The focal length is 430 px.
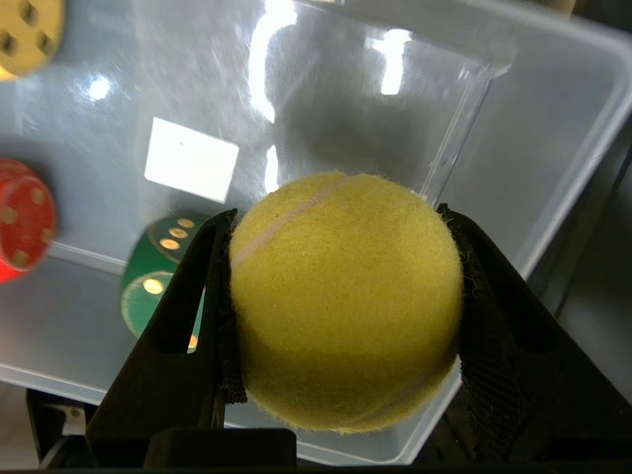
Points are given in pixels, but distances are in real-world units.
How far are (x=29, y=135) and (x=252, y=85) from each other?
11.5cm

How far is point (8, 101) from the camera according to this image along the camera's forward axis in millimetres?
194

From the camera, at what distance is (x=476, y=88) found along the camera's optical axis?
185 millimetres

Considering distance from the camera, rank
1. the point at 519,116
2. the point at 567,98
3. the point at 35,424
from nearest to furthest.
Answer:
1. the point at 567,98
2. the point at 519,116
3. the point at 35,424

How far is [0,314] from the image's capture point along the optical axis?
0.189 m

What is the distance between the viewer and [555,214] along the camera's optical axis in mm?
133

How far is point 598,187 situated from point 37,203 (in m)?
0.269

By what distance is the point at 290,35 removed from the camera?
0.586 feet

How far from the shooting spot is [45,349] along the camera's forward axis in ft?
0.597

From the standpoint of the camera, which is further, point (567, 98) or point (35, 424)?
point (35, 424)

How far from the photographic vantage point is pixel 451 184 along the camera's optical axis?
19.7 centimetres

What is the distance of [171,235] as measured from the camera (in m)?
0.192

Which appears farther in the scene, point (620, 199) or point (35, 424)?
point (35, 424)

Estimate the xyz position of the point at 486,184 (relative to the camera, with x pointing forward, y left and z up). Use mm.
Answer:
(170, -67, 21)

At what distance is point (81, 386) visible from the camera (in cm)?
17.4

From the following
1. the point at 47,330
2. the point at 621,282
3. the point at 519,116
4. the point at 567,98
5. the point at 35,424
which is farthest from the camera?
the point at 35,424

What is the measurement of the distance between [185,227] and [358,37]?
0.115 metres

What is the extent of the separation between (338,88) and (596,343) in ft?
0.692

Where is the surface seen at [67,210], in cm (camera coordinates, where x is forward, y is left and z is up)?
(22.0, 13.3, 1.4)

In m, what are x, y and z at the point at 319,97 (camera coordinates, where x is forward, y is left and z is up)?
(0.192, -0.001, 0.063)

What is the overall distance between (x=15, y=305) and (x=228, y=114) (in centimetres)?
13.7

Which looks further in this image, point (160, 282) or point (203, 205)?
point (203, 205)

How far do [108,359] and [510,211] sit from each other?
0.587 feet
